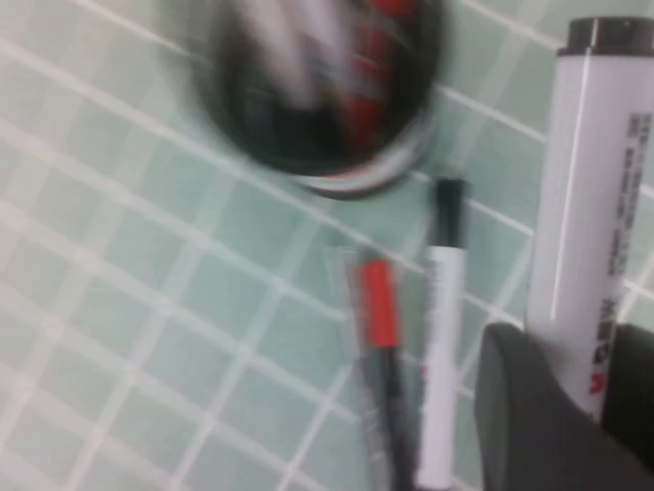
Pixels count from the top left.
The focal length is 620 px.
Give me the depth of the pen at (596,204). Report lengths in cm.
About 10.6 centimetres
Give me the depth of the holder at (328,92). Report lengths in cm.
About 21.4 centimetres
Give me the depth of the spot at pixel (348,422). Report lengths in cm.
About 30.2 centimetres
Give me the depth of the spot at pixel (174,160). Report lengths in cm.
About 31.6 centimetres
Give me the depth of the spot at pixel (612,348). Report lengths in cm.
About 10.6 centimetres
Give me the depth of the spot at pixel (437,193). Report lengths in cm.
About 28.2 centimetres
